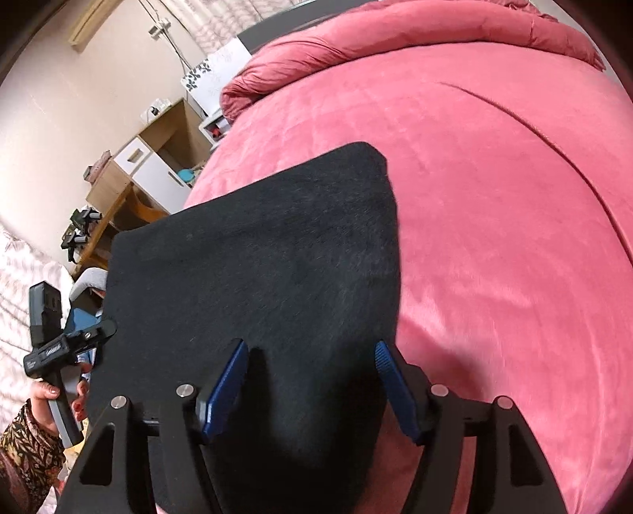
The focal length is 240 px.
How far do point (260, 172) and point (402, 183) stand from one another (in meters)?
0.19

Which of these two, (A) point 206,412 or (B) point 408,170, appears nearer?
(A) point 206,412

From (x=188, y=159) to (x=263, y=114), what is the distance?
1775 mm

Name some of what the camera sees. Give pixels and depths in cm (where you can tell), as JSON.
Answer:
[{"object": "bed", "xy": [514, 198]}, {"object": "pants", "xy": [277, 269], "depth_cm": 15.2}]

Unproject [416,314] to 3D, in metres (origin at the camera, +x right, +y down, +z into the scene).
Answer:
(0.060, 0.022, 0.126)

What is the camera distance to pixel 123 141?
4.234 ft

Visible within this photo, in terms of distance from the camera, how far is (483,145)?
14.3cm

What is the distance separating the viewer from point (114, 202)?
0.92 metres

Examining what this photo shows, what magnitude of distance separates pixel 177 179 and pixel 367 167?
158.3cm

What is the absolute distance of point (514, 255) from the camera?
0.339ft

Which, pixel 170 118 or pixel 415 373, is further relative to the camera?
pixel 170 118

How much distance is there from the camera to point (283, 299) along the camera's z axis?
0.461 feet

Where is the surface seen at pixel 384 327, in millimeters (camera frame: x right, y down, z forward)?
(38, 27, 119)

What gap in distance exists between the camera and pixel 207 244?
0.590 ft

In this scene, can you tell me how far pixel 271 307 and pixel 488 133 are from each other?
233 mm

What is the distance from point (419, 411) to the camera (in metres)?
0.06

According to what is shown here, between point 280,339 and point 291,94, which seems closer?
point 280,339

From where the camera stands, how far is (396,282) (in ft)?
0.44
